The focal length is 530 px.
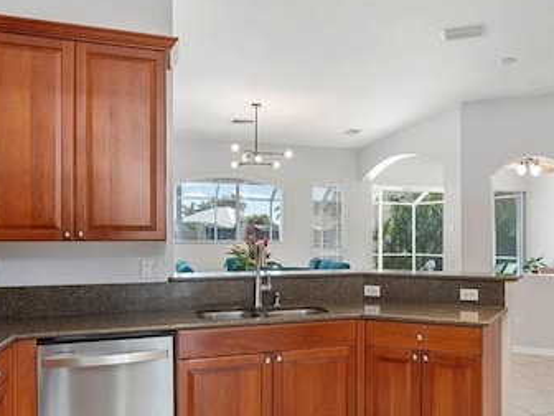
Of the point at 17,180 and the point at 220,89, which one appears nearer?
the point at 17,180

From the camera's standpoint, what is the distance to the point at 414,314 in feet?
9.55

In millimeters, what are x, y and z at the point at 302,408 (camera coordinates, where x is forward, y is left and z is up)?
(2907, -146, -1121)

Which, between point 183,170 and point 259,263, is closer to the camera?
point 259,263

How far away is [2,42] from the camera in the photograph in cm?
294

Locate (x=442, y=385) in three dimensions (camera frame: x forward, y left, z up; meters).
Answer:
(2.71, -0.89, -0.95)

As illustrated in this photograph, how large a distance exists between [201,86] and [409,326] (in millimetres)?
4083

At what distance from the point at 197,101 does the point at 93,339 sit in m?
4.51

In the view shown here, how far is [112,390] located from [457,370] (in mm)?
1733

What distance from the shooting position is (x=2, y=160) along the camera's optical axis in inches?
115

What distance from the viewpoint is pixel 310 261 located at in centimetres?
903

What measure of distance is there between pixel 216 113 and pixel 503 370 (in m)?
5.23

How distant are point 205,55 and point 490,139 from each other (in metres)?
3.26

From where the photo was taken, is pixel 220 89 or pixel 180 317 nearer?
pixel 180 317

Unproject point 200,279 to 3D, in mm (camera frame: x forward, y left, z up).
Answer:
(3404, 465, -456)

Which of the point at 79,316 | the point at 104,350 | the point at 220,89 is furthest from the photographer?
the point at 220,89

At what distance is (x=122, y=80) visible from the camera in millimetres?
3092

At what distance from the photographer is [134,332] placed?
105 inches

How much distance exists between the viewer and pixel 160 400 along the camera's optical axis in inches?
106

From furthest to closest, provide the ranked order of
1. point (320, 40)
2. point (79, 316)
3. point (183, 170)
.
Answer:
point (183, 170)
point (320, 40)
point (79, 316)

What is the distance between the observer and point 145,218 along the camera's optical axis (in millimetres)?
3065

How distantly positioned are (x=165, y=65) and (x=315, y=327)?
1.69 meters

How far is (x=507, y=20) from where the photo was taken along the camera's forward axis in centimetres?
388
